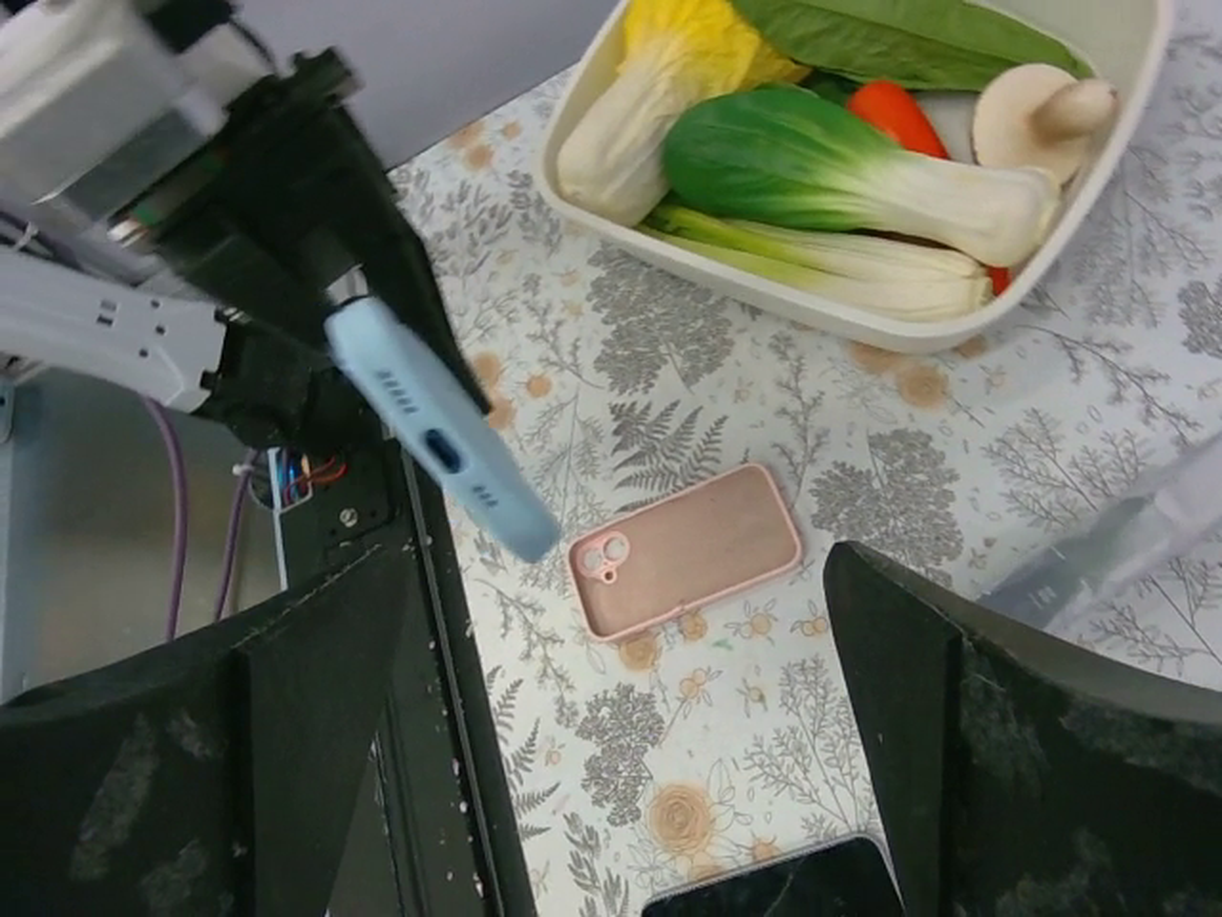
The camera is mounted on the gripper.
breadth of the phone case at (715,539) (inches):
2.9
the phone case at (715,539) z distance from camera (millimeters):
491
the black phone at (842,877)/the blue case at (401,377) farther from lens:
black phone
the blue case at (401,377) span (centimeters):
7.2
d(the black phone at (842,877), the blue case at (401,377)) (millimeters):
385
